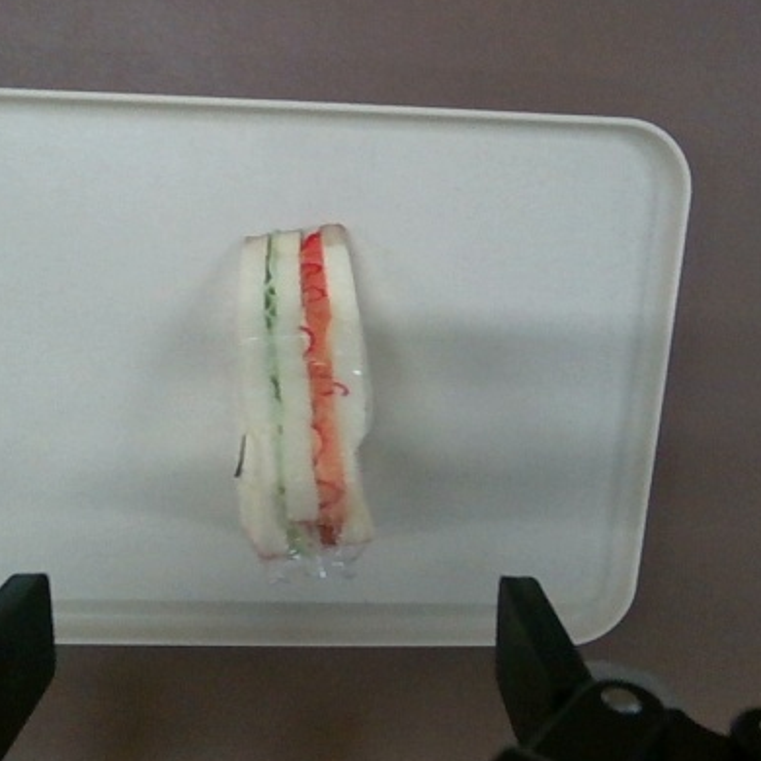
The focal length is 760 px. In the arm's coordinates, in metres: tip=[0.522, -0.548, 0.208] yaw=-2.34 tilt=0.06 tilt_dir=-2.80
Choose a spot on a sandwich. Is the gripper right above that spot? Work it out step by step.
Sandwich: at (303, 408)
Where the gripper would land: (286, 401)
Error right in the image: about 0.006 m
Error up in the image: about -0.004 m
Image right, in the arm's axes = (cos(yaw), sin(yaw)) = (cos(-2.34), sin(-2.34)) = (-0.696, -0.718)
Image up, in the arm's axes = (-sin(yaw), cos(yaw)) = (0.718, -0.696)
Move = error right * image right + error up * image up = 0.006 * (-0.696, -0.718) + (-0.004) * (0.718, -0.696) = (-0.007, -0.002) m
Target = tip + move = (0.522, -0.548) + (-0.007, -0.002) = (0.515, -0.550) m
Length of the move = sqrt((-0.007)^2 + (-0.002)^2) = 0.007 m
Lined up (within 0.02 m)? 0.007 < 0.02, so yes
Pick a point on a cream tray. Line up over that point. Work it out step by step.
Cream tray: at (0, 356)
Where the gripper would land: (286, 401)
Error right in the image: about -0.133 m
Error up in the image: about 0.011 m
Image right, in the arm's axes = (cos(yaw), sin(yaw)) = (cos(-2.34), sin(-2.34)) = (-0.696, -0.718)
Image up, in the arm's axes = (-sin(yaw), cos(yaw)) = (0.718, -0.696)
Move = error right * image right + error up * image up = -0.133 * (-0.696, -0.718) + 0.011 * (0.718, -0.696) = (0.100, 0.088) m
Target = tip + move = (0.522, -0.548) + (0.100, 0.088) = (0.622, -0.460) m
Length of the move = sqrt(0.100^2 + 0.088^2) = 0.133 m
Lined up before moving (within 0.02 m)? 0.133 >= 0.02, so no
